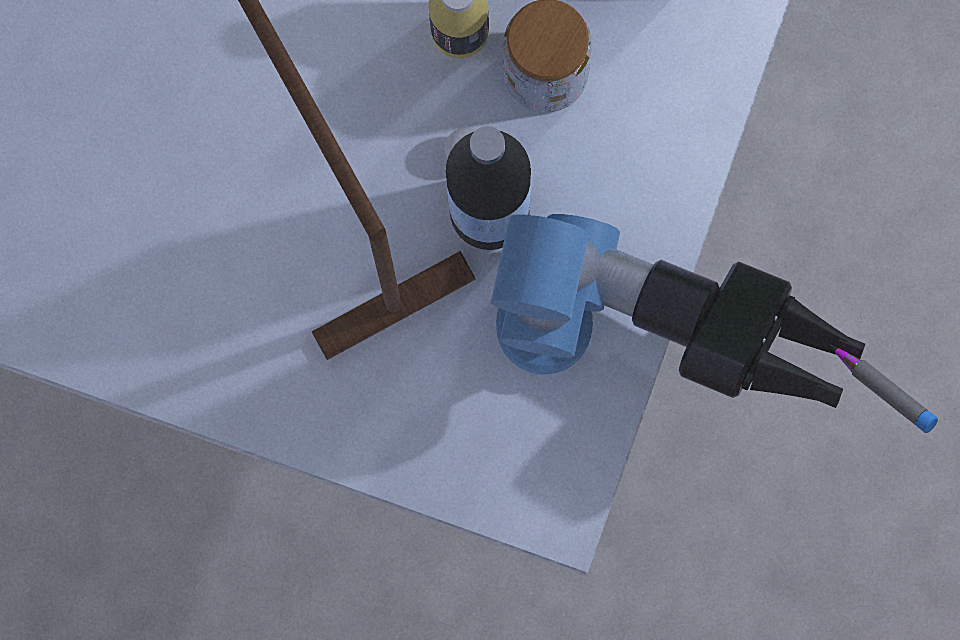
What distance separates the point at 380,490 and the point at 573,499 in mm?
181

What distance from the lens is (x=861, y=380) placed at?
111.44 inches

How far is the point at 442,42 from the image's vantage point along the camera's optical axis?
9.643ft

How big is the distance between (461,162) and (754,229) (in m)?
0.970

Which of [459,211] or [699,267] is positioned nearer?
[459,211]

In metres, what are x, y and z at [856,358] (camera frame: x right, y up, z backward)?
(0.343, -0.035, -2.838)

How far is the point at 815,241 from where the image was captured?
3646mm

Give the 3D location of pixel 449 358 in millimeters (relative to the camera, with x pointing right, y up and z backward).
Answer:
(-29, -36, -2936)

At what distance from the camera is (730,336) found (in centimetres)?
281.3

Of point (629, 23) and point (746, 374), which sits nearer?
point (746, 374)

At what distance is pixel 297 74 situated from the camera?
8.487ft

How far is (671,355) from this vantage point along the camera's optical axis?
142.80 inches

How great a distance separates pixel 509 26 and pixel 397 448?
409 millimetres

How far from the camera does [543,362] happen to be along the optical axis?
114.14 inches

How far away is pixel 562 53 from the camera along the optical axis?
2.846 m

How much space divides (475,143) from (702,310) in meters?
0.299
